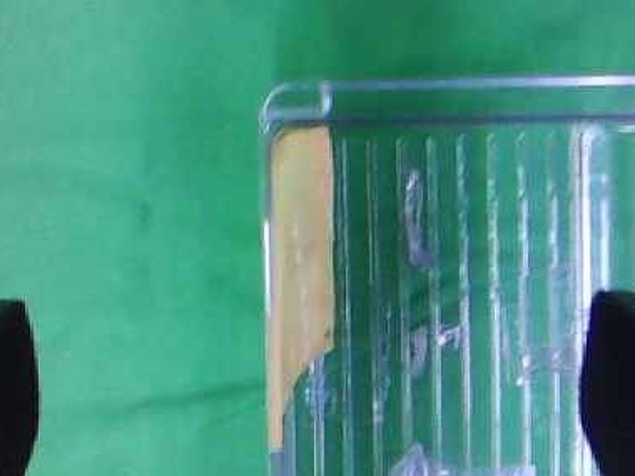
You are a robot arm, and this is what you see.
How far is the surface at 198,313 from where the picture was taken? A rough figure will do. Use a full sentence.
As far as I can tell, the surface at 198,313 is 30 centimetres from the camera.
Next, the distance between the surface at 244,146 and the surface at 532,126. A rough figure will do. Use a full sentence.
The actual distance between the surface at 244,146 and the surface at 532,126 is close to 10 centimetres.
Quick one: depth of the surface at 542,374? A rough figure will do. Use a full sentence.
The surface at 542,374 lies at roughly 32 centimetres from the camera.
What's the depth of the surface at 144,199 in this frame? A rough figure will do. Tell me briefly.
The depth of the surface at 144,199 is 30 centimetres.
I want to know how far the surface at 528,111 is from the camera. A rough figure will do. Use a full sentence.
Seen from the camera, the surface at 528,111 lies at a depth of 30 centimetres.
Let me know the depth of the surface at 532,126. A rough figure will do. Use a full sentence.
The surface at 532,126 lies at roughly 30 centimetres from the camera.
